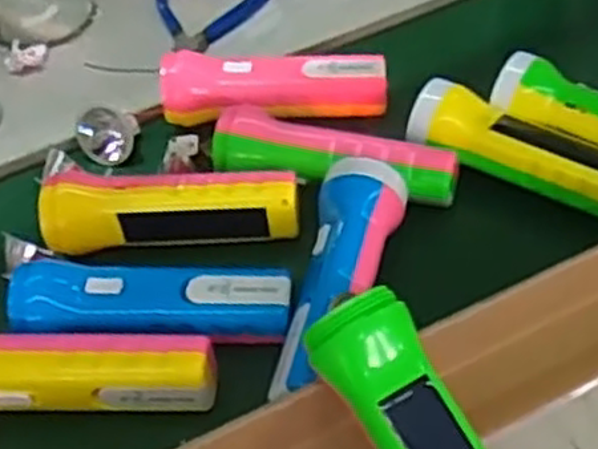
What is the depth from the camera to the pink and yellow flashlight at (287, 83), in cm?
62.6
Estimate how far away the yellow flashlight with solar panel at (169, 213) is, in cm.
55.3
